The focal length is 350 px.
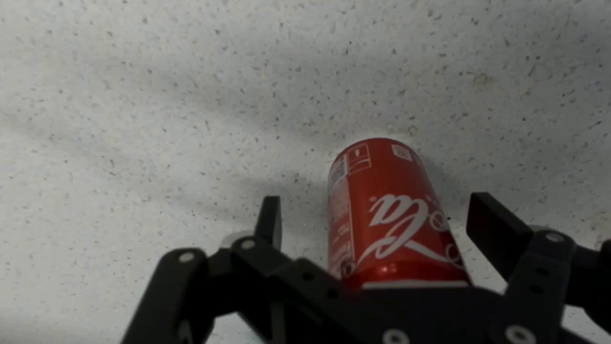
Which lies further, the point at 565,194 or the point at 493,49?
the point at 565,194

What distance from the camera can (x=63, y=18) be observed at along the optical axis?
0.175 m

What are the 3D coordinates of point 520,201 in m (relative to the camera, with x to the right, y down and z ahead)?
(0.133, 0.021, 0.219)

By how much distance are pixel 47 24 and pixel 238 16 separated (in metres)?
0.098

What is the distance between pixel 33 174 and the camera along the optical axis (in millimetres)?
229

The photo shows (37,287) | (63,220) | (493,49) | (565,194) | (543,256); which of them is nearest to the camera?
(543,256)

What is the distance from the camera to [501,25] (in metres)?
0.165

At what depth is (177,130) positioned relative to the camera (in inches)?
8.10

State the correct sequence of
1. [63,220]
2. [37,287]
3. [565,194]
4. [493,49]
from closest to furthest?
1. [493,49]
2. [565,194]
3. [63,220]
4. [37,287]

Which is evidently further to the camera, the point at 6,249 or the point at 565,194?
the point at 6,249

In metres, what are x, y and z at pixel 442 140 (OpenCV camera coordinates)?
(0.076, -0.016, 0.199)

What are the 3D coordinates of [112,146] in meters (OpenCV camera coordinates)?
(-0.121, -0.013, 0.214)

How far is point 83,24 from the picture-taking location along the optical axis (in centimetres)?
17.6

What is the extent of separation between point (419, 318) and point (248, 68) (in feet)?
0.478

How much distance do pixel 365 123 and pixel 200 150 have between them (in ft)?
0.331

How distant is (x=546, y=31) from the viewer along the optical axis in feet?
0.543

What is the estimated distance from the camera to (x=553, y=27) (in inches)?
6.47

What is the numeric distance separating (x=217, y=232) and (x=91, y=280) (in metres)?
0.127

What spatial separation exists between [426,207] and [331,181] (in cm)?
5.8

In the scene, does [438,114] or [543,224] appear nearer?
[438,114]

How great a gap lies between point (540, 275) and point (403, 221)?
0.174ft

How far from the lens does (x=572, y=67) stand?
0.173 m

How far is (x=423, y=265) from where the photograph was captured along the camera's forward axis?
12.0 cm
